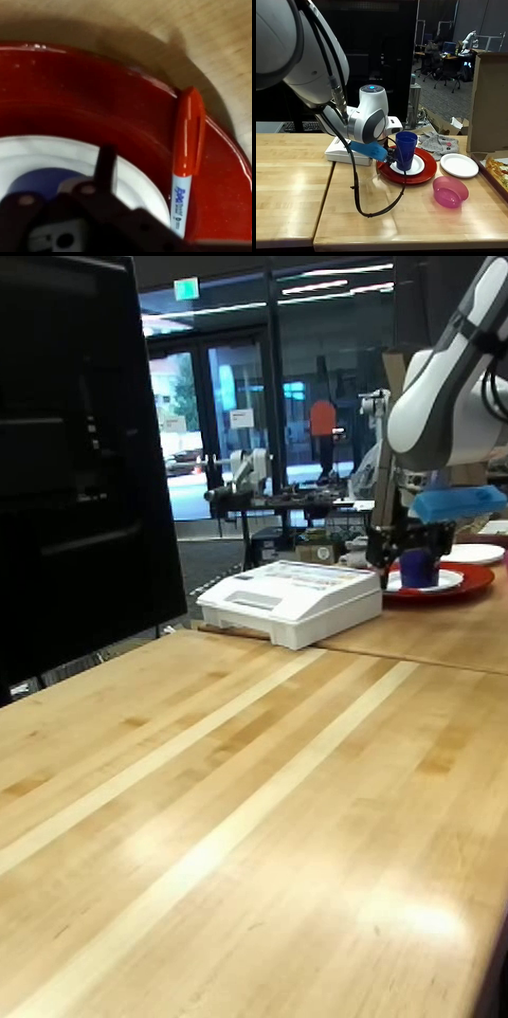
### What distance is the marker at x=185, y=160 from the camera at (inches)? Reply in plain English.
Depth: 6.7in.

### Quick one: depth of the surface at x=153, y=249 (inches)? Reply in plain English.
About 3.3in.

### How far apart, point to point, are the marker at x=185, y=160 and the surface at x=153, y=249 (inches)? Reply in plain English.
3.6in or so.

